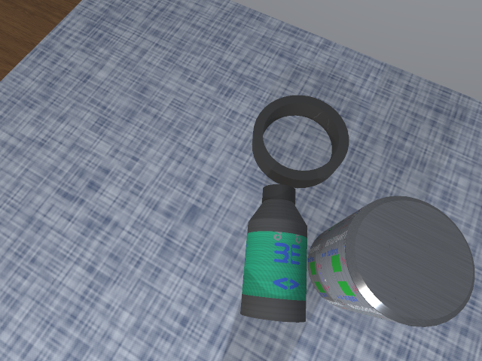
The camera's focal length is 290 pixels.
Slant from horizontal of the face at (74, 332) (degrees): 0°
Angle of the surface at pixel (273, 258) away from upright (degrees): 79°
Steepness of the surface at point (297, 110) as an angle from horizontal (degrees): 90°
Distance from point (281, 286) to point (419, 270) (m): 0.091 m
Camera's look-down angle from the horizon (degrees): 70°
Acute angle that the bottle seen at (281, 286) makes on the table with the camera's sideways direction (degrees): 85°
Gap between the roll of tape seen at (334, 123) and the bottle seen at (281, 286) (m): 0.012 m
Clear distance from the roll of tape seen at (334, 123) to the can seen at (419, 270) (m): 0.045 m
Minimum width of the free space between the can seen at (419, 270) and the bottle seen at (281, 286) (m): 0.006 m
